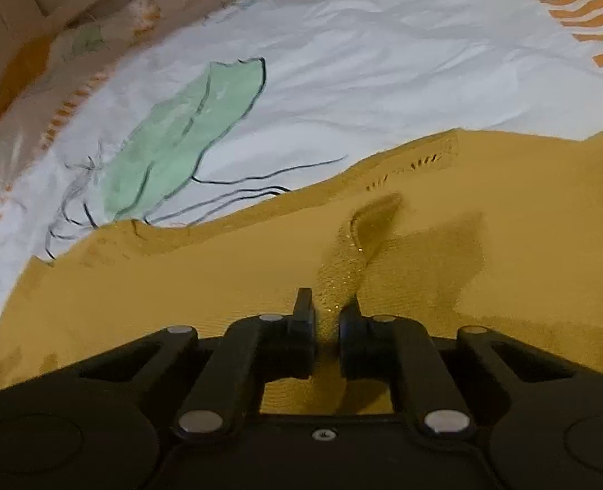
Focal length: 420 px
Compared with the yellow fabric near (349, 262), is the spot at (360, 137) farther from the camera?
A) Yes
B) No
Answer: A) Yes
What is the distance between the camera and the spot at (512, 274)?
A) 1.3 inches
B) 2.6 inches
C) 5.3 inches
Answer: C) 5.3 inches
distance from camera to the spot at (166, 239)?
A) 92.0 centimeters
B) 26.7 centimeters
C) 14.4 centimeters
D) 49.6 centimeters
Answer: B) 26.7 centimeters
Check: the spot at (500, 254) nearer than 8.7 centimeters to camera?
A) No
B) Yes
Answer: A) No
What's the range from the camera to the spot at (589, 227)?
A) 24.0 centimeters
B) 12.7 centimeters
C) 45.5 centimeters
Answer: B) 12.7 centimeters
